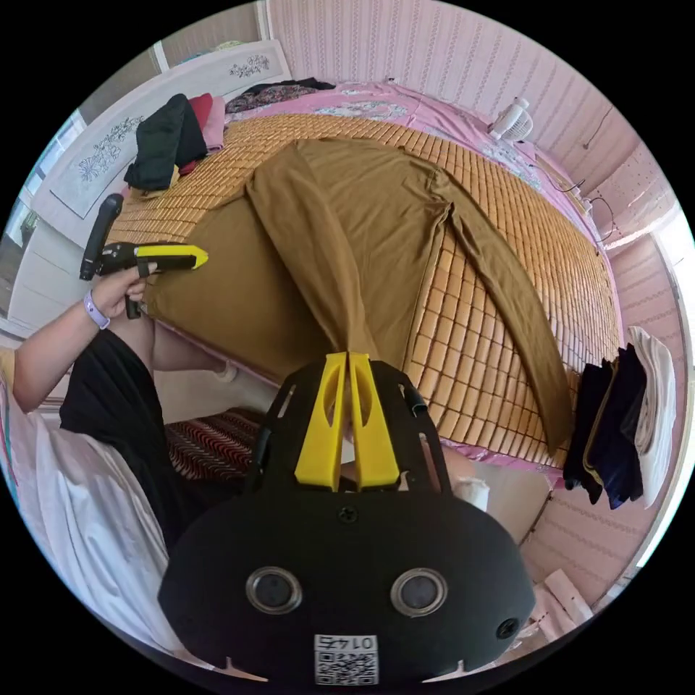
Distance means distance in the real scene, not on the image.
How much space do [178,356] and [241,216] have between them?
1.215 ft

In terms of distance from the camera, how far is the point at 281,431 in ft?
0.23

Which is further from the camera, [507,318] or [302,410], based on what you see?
[507,318]

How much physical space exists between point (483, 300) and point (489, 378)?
12.3 cm

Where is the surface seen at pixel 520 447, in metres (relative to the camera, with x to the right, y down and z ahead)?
(0.281, 0.152, 0.239)

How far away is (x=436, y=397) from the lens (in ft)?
0.83

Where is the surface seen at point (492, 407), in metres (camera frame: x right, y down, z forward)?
(0.214, 0.080, 0.250)

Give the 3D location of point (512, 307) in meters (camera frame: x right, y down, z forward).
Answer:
(0.281, -0.079, 0.273)

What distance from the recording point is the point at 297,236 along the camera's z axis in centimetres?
28.1

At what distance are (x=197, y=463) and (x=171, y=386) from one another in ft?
2.79

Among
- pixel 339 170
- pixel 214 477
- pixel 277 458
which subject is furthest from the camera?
pixel 339 170

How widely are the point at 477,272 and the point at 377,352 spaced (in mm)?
225

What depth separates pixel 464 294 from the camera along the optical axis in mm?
276

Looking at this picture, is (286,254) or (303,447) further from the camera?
(286,254)

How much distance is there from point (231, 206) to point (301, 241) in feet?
0.66

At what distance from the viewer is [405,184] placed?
1.051ft

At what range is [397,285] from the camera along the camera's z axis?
27.3 cm

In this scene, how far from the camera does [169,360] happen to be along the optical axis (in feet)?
1.32

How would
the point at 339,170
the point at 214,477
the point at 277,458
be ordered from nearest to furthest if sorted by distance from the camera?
the point at 277,458 → the point at 214,477 → the point at 339,170

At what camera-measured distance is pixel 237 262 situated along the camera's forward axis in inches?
10.86

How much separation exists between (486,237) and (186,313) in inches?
21.90

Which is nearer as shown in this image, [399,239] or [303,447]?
[303,447]

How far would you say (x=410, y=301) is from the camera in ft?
0.89
